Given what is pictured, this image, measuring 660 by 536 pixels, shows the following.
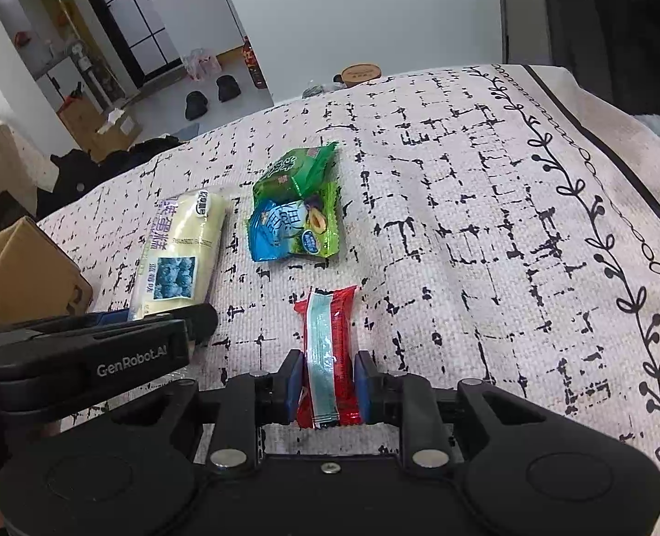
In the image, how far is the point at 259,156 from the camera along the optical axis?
11.23 inches

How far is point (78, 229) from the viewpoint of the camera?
336mm

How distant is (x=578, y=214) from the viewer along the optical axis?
15.2 cm

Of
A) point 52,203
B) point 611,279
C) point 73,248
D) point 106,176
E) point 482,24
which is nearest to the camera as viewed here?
point 611,279

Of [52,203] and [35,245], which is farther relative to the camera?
[52,203]

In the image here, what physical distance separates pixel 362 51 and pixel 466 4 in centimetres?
43.0

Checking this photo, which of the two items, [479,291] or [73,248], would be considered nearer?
[479,291]

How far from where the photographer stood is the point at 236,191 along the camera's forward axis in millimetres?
257

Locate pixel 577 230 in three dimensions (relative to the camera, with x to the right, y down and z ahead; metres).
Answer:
(0.132, -0.021, 0.150)

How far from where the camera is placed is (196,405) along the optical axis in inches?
3.19

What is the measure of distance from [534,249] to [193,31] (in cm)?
254.4

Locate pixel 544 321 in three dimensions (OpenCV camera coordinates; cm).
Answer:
(10.0, 2.4, 13.8)

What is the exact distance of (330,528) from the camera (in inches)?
1.58

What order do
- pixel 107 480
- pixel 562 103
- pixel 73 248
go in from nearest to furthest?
1. pixel 107 480
2. pixel 562 103
3. pixel 73 248

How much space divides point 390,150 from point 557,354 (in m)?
0.168

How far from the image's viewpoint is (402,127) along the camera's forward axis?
243 millimetres

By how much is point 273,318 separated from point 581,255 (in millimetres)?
168

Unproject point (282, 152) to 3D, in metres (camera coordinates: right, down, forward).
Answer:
(-0.038, -0.093, 0.267)

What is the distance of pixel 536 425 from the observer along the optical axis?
0.059 metres

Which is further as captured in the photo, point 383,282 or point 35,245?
point 35,245

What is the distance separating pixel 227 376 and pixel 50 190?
44.89 inches

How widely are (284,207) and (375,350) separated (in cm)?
9.5

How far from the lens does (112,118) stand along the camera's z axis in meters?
1.548
